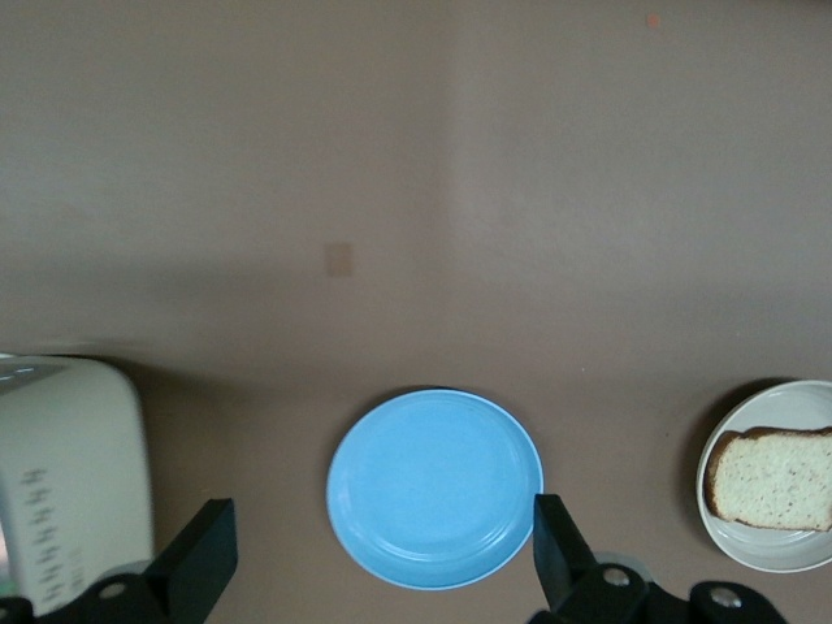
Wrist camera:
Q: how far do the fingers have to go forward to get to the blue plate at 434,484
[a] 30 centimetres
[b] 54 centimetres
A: a
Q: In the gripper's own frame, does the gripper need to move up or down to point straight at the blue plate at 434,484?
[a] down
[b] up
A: a
